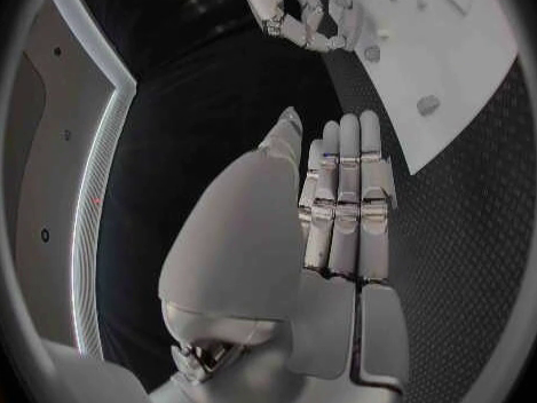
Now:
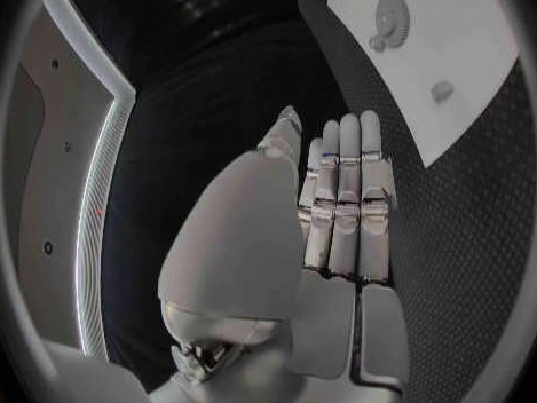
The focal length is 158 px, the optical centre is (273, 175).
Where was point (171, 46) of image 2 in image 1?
[173, 40]
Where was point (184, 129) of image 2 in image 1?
[185, 124]
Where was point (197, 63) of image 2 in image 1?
[199, 58]
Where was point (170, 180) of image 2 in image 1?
[168, 173]
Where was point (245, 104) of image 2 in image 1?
[245, 102]
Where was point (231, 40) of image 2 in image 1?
[234, 37]
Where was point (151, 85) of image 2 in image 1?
[153, 77]
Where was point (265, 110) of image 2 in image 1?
[264, 109]
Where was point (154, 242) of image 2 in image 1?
[151, 233]
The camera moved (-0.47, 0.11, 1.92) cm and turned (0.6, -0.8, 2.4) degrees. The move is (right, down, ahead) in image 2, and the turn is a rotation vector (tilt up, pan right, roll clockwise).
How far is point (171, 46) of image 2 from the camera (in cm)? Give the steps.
In image 1: (173, 40)
Lens distortion: too large to triangulate
Estimated depth ~ 110.3 cm
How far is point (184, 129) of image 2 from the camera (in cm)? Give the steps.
In image 1: (185, 124)
Lens distortion: too large to triangulate
Estimated depth ~ 93.5 cm
